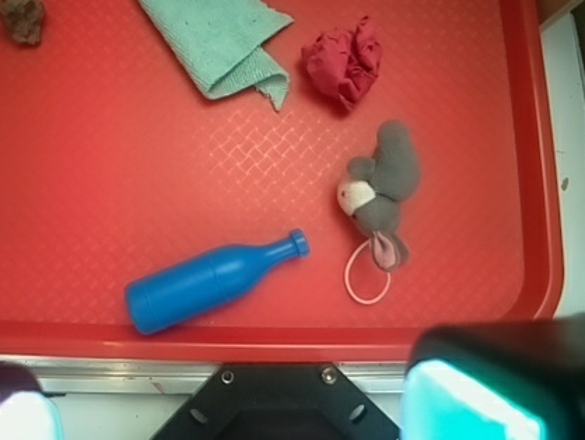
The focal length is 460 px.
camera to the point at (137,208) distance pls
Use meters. 0.286 meters
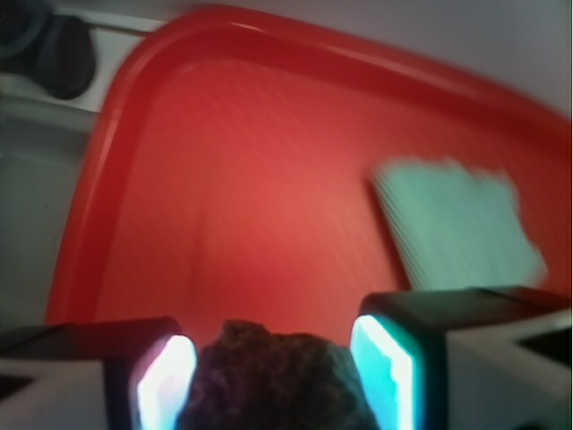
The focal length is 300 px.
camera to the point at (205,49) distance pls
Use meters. 0.142 meters
